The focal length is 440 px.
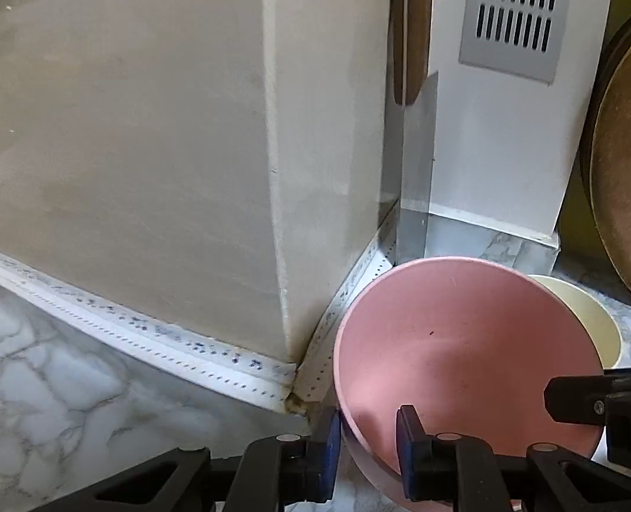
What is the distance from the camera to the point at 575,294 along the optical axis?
1.023ft

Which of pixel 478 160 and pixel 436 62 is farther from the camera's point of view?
pixel 478 160

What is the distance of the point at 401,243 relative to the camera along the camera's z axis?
34.1 cm

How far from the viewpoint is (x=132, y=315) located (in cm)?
28.4

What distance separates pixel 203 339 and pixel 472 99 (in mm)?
284

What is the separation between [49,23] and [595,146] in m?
0.38

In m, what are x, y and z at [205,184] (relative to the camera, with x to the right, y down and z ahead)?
(-0.049, -0.032, 0.189)

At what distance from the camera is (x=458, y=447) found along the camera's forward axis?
0.09 meters

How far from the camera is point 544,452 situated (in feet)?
0.27

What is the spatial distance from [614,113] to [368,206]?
0.689 ft

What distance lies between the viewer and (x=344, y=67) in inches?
8.01

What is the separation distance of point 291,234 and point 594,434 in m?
0.15

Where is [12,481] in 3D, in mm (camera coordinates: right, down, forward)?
(-236, 156, 241)

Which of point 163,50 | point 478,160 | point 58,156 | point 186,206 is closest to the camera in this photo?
point 163,50

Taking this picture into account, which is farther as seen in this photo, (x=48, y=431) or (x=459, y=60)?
(x=459, y=60)

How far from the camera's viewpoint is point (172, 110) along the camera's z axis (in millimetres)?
173

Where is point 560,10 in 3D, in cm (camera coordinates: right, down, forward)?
(18.1, -20.1, 26.8)

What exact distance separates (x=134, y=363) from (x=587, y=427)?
0.28 m

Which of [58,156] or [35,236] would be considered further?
[35,236]

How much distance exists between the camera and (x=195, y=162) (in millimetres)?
184

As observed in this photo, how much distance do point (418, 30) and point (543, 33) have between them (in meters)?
0.13

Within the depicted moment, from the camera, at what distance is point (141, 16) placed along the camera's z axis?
0.15m

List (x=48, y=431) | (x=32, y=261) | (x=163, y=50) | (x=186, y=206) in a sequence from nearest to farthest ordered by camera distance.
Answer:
(x=163, y=50) < (x=186, y=206) < (x=48, y=431) < (x=32, y=261)
